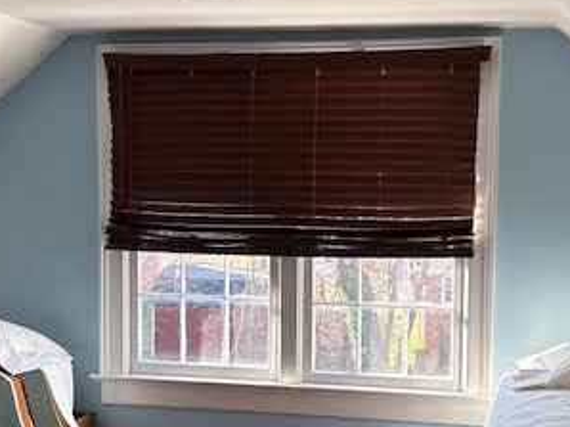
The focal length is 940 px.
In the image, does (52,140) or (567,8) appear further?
(52,140)

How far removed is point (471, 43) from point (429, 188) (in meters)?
0.58

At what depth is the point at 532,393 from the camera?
305 centimetres

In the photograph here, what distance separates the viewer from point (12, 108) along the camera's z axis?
4.13 metres

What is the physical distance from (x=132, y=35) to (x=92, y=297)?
1.11 metres

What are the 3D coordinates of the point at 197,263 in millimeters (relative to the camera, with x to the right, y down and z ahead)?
(-366, 213, 4023)

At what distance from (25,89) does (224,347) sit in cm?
138

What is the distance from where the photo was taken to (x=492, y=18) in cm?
343

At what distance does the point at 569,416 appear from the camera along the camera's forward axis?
8.84ft

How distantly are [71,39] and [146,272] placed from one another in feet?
3.35

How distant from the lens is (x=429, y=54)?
12.0 feet

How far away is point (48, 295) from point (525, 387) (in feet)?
6.84

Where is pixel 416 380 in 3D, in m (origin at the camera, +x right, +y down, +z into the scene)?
(0.53, 0.68, 3.77)

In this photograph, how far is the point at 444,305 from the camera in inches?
148

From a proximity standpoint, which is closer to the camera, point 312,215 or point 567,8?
point 567,8

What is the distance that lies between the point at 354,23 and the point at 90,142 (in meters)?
1.25

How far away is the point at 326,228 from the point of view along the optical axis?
12.3 feet

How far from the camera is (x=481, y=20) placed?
3464mm

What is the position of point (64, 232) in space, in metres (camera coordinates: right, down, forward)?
(-0.94, 0.09, 4.09)

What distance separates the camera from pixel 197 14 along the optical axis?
3497mm
